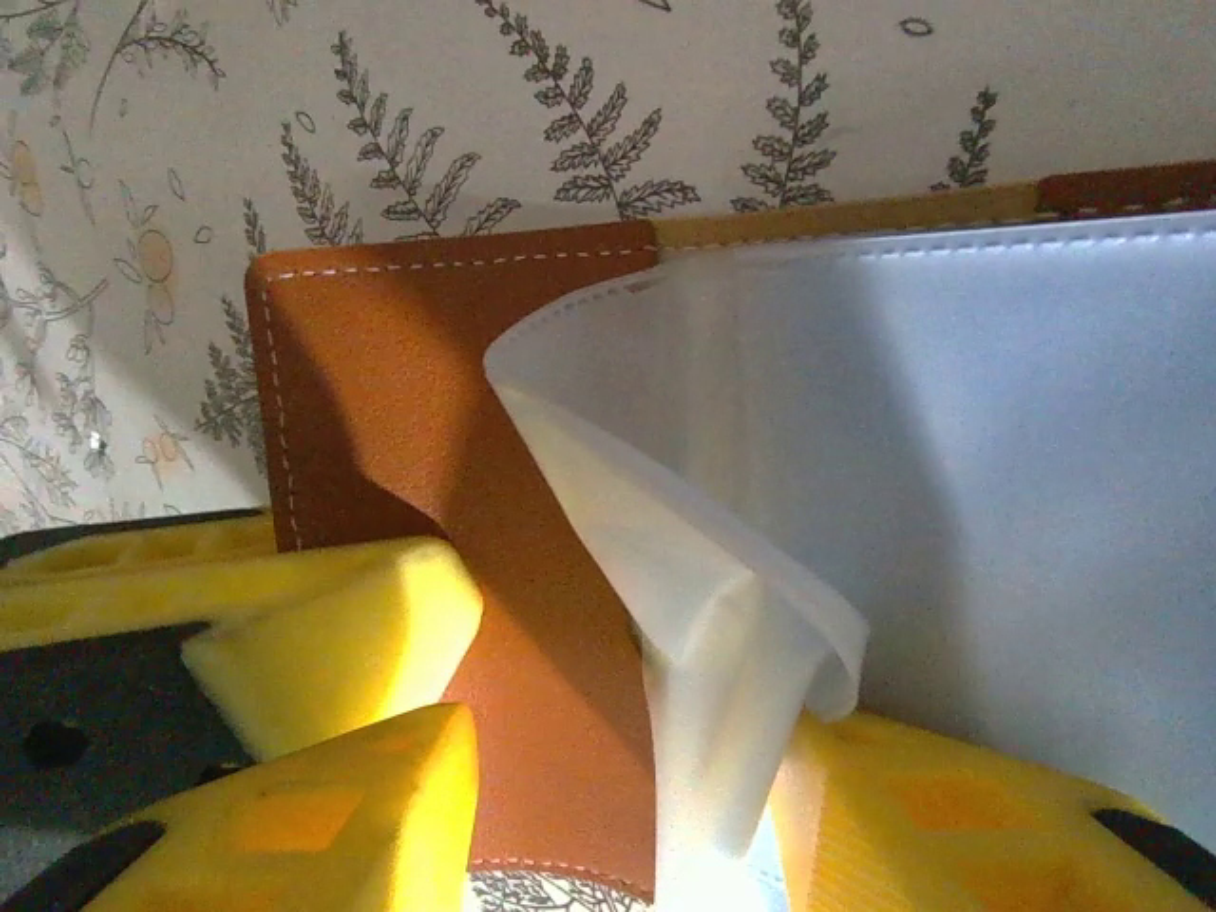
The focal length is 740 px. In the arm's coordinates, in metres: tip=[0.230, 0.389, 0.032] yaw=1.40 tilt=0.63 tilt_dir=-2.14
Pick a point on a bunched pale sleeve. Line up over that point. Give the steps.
Bunched pale sleeve: at (732, 686)
Going straight down, the gripper lands at: (658, 705)
Error right in the image: about 0.011 m
Error up in the image: about 0.007 m
Image right, in the arm's axes = (cos(yaw), sin(yaw)) = (cos(1.40), sin(1.40)) = (0.170, 0.985)
Image up, in the arm's axes = (-sin(yaw), cos(yaw)) = (-0.985, 0.170)
Move = error right * image right + error up * image up = 0.011 * (0.170, 0.985) + 0.007 * (-0.985, 0.170) = (-0.005, 0.012) m
Target = tip + move = (0.230, 0.389) + (-0.005, 0.012) = (0.225, 0.401) m
Distance to move = sqrt((-0.005)^2 + 0.012^2) = 0.013 m
Lined up already (within 0.02 m)? 0.013 < 0.02, so yes
